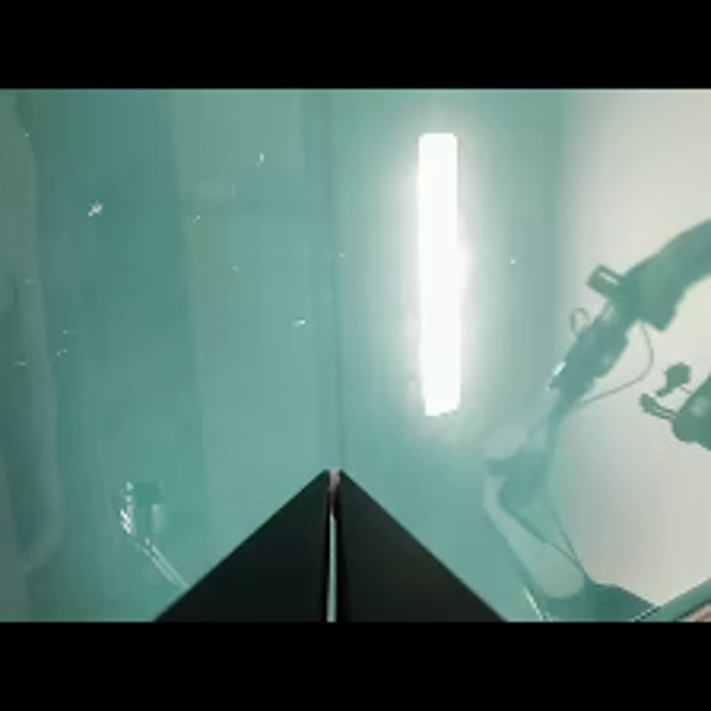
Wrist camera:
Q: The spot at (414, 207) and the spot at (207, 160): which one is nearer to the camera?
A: The spot at (207, 160).
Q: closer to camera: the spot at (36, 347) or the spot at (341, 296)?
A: The spot at (36, 347).
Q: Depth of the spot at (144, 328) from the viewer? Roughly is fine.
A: 16 in.
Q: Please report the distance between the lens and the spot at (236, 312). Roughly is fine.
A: 17 in.
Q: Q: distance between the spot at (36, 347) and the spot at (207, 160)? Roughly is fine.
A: 5 in.
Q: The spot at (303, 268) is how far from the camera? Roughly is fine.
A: 18 in.
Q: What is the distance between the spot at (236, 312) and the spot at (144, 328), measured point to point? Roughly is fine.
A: 2 in.
